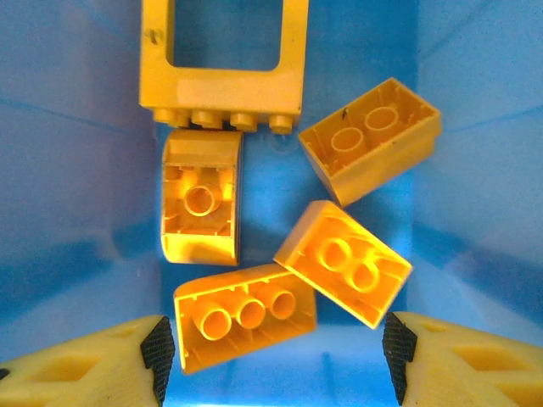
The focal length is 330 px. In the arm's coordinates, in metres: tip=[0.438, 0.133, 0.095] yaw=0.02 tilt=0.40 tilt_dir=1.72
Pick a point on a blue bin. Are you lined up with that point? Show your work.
Blue bin: at (86, 269)
Where the gripper would land: (282, 282)
Error right in the picture ≈ -0.064 m
Error up in the picture ≈ 0.014 m
Picture right, in the arm's axes = (cos(yaw), sin(yaw)) = (cos(0.02), sin(0.02)) = (1.000, 0.020)
Picture up, in the arm's axes = (-sin(yaw), cos(yaw)) = (-0.020, 1.000)
Move = error right * picture right + error up * picture up = -0.064 * (1.000, 0.020) + 0.014 * (-0.020, 1.000) = (-0.064, 0.013) m
Target = tip + move = (0.438, 0.133) + (-0.064, 0.013) = (0.374, 0.146) m
Distance to move = sqrt((-0.064)^2 + 0.013^2) = 0.065 m
Lined up (within 0.02 m)? 0.065 >= 0.02, so no
